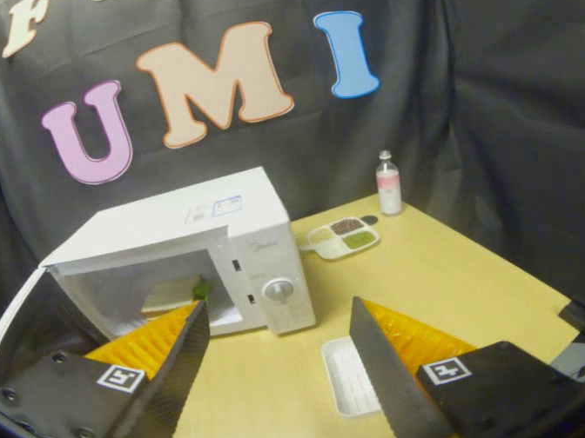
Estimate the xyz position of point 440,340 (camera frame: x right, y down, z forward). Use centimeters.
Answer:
(6.2, 5.9, 9.5)

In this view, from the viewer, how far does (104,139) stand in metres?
0.627

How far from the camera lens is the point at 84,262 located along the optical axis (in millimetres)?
337

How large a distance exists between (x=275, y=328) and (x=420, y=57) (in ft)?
3.089

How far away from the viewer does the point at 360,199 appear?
2.917ft

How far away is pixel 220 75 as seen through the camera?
613mm

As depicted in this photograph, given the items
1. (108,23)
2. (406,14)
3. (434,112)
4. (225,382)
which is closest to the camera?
(225,382)

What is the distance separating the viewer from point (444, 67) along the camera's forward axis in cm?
71.3

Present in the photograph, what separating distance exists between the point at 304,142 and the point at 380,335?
2.368ft

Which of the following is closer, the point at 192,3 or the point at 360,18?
the point at 192,3

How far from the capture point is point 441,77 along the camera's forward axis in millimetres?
736

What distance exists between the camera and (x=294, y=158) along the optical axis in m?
0.776

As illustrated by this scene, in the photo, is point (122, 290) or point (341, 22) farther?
point (341, 22)

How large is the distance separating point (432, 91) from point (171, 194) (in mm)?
880

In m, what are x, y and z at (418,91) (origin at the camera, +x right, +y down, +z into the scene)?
(0.425, -0.458, 0.760)

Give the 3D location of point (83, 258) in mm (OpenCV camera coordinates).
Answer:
(-314, 79, 333)

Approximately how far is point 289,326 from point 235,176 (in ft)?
1.181

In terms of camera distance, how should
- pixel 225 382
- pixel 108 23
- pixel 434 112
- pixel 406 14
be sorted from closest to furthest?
pixel 225 382
pixel 108 23
pixel 406 14
pixel 434 112

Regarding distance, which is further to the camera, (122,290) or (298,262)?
(122,290)

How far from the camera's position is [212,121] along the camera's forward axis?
671 mm

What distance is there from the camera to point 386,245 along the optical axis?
0.634m

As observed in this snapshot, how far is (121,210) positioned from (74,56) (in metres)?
0.562

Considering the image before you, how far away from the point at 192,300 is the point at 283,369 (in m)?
0.207
